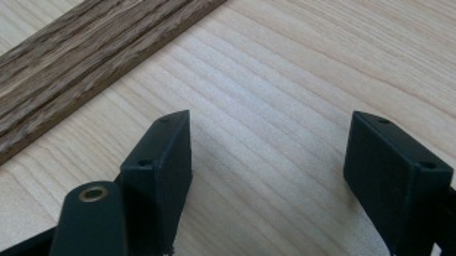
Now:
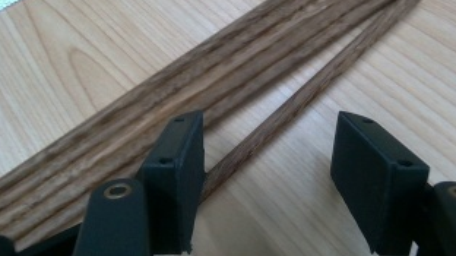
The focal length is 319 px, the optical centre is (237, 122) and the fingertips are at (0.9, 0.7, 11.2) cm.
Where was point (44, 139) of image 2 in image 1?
out of view
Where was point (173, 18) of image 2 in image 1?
out of view
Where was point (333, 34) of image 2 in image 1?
[146, 25]
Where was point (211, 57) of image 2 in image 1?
[19, 61]
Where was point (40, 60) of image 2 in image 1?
out of view
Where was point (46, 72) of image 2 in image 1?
out of view
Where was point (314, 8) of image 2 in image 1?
[131, 2]
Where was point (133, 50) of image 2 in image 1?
out of view
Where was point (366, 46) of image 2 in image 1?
[183, 32]
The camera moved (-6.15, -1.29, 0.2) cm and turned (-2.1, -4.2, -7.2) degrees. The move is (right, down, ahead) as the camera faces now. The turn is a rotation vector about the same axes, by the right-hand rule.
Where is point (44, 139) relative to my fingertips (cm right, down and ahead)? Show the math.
Match in image 1: out of view, so can't triangulate
Depth by eye: about 11.8 cm
Right of the camera = (x - centre x) * depth / focal length = (44 - 237) * 11.8 / 319 = -7.1 cm
Down from the camera = (y - centre y) * depth / focal length = (139 - 122) * 11.8 / 319 = 0.6 cm
From the fingertips = (right, down, depth) - fingertips = (-7.1, 0.6, 11.8) - (0.9, 0.7, 11.2) = (-8.0, -0.1, 0.6) cm
Between the fingers? no
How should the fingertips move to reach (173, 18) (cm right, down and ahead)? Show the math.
Match in image 1: out of view, so can't triangulate
Depth by eye: about 14.2 cm
Right of the camera = (x - centre x) * depth / focal length = (173 - 237) * 14.2 / 319 = -2.8 cm
Down from the camera = (y - centre y) * depth / focal length = (18 - 122) * 14.2 / 319 = -4.6 cm
From the fingertips = (right, down, depth) - fingertips = (-2.8, -4.6, 14.2) - (0.9, 0.7, 11.2) = (-3.7, -5.3, 3.0) cm
Between the fingers? no
